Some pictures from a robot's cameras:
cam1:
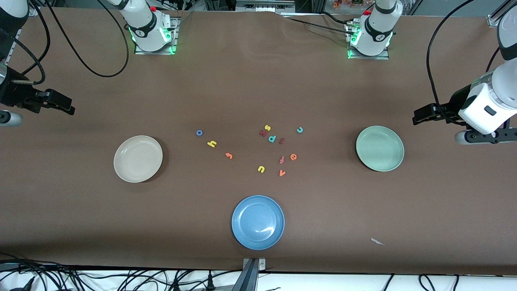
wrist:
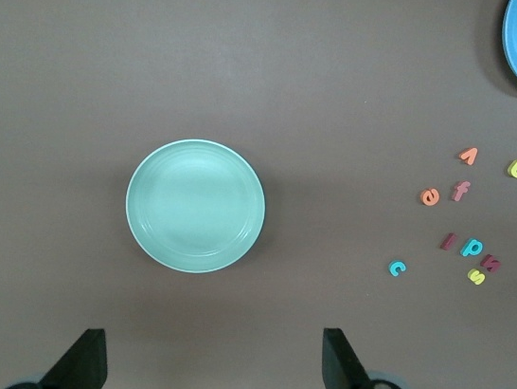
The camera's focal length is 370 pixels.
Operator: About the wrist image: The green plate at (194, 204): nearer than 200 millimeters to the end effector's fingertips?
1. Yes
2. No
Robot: 2
